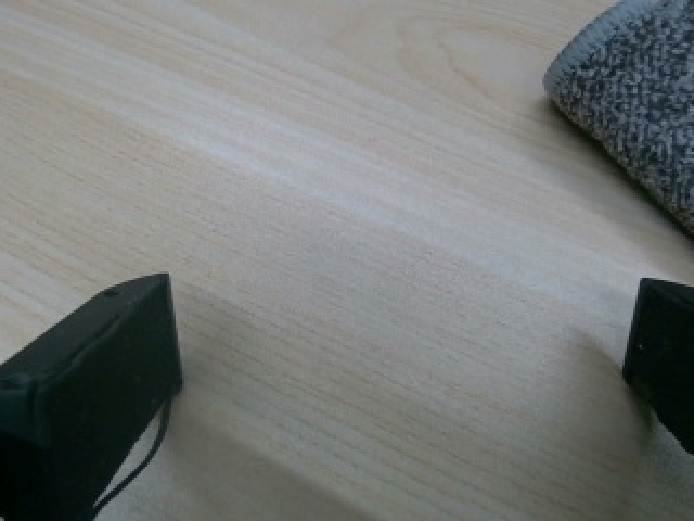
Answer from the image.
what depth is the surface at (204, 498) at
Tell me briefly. Depth: 3.4 in.
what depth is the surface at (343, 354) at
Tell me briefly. Depth: 3.9 in.
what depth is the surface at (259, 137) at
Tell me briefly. Depth: 4.9 in.
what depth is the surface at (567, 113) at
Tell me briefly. Depth: 4.7 in.
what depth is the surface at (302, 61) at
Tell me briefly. Depth: 5.4 in.
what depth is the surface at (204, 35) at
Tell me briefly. Depth: 5.6 in.
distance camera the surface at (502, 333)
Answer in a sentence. It's about 3.9 in away.
